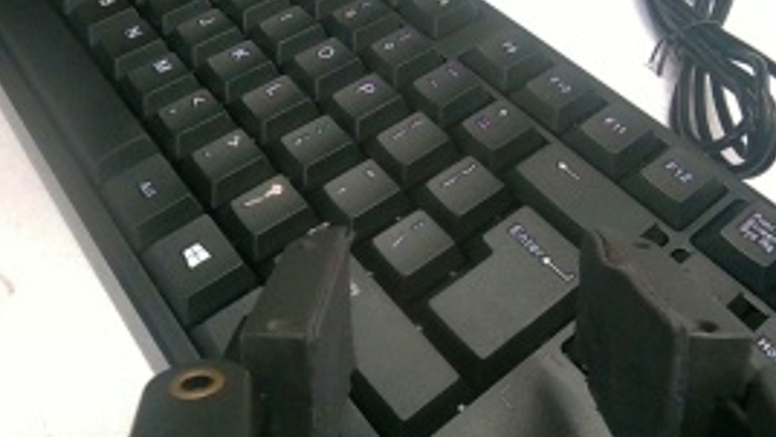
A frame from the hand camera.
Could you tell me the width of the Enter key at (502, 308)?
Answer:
20 mm
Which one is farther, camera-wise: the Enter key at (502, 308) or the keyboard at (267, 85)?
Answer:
The keyboard
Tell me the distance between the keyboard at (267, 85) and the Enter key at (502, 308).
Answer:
86 mm
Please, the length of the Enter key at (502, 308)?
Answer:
36 mm
